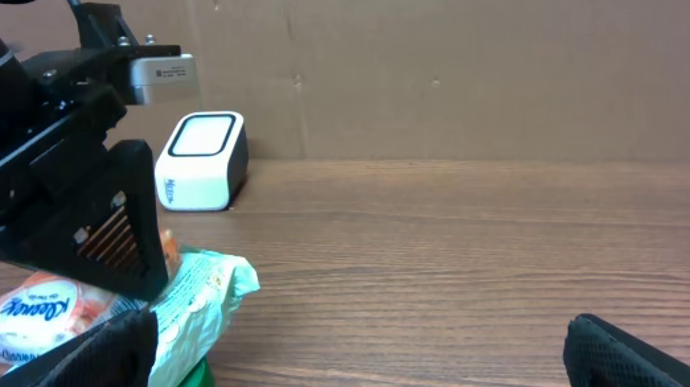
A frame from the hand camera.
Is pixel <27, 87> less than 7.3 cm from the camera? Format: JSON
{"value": false}

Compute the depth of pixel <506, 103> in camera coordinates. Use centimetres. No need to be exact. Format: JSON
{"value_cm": 56}

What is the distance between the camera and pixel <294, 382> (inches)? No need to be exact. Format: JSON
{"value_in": 12}

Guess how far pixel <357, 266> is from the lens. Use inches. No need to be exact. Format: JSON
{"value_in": 16}

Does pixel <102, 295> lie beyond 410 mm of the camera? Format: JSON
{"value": false}

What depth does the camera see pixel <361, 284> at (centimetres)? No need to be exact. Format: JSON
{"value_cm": 39}

